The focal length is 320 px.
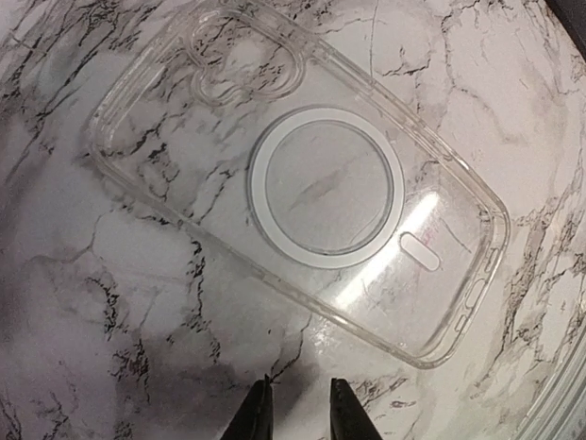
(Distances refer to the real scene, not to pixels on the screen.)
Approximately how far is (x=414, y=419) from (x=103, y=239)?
0.142 meters

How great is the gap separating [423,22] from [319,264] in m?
0.118

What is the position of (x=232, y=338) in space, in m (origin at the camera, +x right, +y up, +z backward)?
(-0.020, -0.039, -0.099)

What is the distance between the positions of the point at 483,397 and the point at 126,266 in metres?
0.169

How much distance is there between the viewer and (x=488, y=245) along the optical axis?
0.122m

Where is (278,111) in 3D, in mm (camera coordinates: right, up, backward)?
(-5, 37, -104)

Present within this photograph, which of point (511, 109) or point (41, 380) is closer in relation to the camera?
point (41, 380)

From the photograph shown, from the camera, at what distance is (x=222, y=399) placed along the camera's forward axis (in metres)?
0.098

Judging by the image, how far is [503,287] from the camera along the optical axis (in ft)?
0.408

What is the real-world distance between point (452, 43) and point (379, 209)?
0.300 feet

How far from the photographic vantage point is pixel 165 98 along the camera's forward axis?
96mm

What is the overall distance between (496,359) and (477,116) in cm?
11.6

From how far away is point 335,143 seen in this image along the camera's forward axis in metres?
0.108

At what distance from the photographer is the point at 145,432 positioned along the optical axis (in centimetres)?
9.1

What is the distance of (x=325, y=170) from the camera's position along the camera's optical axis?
0.351 feet

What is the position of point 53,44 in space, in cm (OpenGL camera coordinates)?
(-9.2, 6.8, -8.6)

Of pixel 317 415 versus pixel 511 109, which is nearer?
pixel 317 415

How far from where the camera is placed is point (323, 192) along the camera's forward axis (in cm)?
10.7

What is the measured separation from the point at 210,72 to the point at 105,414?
129 millimetres

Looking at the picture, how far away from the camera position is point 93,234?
0.090 m

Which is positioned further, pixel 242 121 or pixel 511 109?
pixel 511 109
